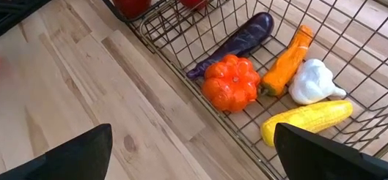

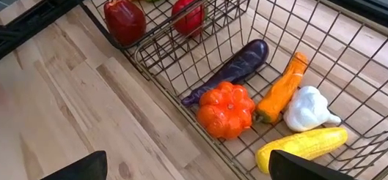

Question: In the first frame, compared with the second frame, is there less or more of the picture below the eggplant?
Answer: more

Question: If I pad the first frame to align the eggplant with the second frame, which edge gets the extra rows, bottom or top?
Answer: top

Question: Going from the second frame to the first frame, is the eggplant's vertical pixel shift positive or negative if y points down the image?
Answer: negative

